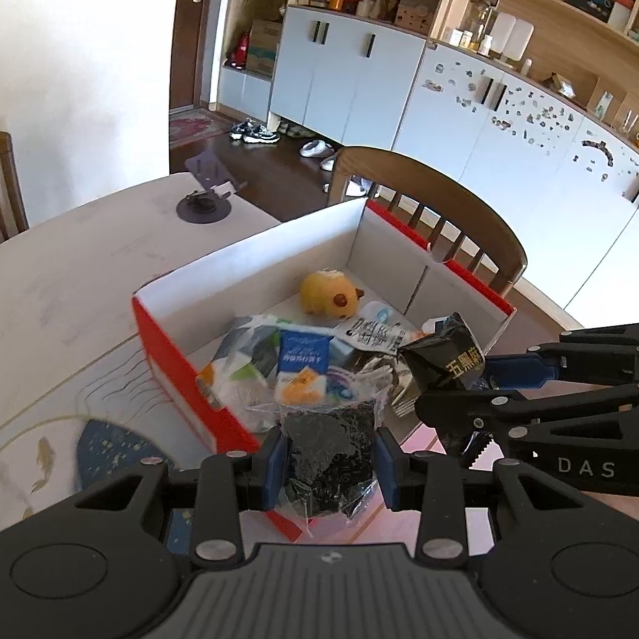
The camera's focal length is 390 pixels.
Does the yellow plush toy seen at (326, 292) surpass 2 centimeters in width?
Yes.
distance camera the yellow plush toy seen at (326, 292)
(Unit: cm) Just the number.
38.0
